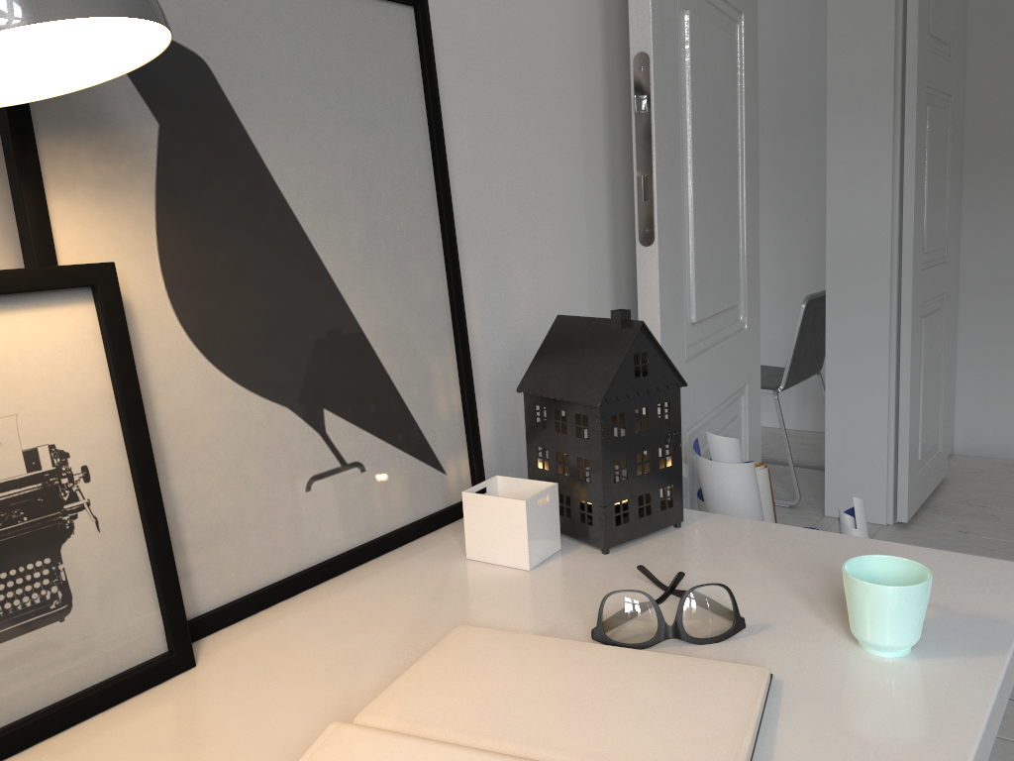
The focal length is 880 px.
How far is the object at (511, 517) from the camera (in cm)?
92.3
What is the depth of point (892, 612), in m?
0.660
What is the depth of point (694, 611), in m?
0.724
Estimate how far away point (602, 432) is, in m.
0.905
